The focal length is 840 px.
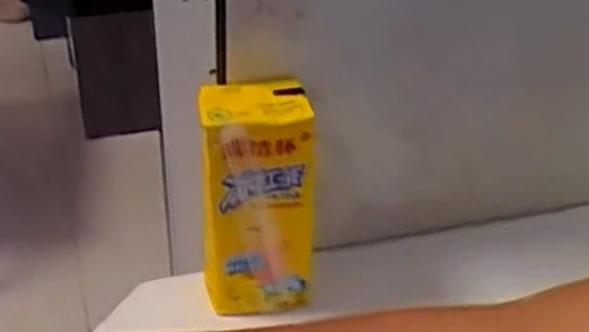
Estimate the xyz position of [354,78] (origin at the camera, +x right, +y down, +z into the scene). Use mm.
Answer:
(34, -49, 478)

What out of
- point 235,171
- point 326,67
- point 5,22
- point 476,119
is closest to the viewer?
point 235,171

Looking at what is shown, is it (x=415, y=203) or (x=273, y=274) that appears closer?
(x=273, y=274)

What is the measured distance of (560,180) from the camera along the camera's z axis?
0.54 metres

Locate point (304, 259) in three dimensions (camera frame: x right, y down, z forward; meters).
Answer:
(0.005, 0.052, 0.467)

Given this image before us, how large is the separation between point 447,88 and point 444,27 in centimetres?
4.2

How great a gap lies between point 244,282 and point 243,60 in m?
0.12

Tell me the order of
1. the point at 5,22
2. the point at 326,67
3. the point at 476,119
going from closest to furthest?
the point at 326,67 < the point at 476,119 < the point at 5,22

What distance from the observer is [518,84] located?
19.97 inches

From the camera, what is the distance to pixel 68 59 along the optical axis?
7.327ft

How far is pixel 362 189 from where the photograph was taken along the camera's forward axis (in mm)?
522

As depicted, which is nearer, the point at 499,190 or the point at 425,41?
the point at 425,41

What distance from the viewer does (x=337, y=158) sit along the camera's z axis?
50.9cm

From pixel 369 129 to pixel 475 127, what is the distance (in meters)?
0.07

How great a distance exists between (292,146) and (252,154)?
0.81 inches

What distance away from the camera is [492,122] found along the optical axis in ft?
1.70

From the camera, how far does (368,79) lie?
1.581 feet

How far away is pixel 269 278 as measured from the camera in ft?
1.53

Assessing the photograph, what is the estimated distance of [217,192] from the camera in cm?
42.5

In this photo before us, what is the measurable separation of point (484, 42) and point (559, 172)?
0.10m

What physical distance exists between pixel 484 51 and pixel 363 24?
0.268 ft

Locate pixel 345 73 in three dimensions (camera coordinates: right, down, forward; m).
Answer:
(0.029, -0.051, 0.473)

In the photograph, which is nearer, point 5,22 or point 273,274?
point 273,274
